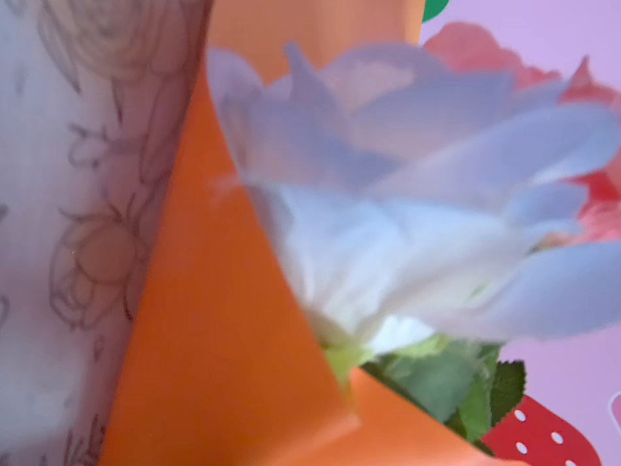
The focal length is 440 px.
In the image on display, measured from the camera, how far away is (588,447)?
64.9cm

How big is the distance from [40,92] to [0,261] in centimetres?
2.1

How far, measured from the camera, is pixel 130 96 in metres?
0.068

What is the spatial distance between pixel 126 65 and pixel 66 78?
0.040 ft

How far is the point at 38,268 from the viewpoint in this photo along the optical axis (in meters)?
0.054

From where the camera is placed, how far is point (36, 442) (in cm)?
5.4

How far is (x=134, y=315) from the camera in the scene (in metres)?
0.072

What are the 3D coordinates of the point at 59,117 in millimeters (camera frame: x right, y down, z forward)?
(-34, -15, 56)

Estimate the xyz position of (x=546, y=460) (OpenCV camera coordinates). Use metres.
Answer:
(0.318, 0.298, 0.656)

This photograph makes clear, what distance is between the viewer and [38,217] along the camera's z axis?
0.175 feet

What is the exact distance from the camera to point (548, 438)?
26.00 inches

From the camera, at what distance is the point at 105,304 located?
66 mm

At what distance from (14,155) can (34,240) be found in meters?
0.010

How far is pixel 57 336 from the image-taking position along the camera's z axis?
5.7cm

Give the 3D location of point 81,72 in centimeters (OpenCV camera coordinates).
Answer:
(-3.2, -2.1, 5.9)
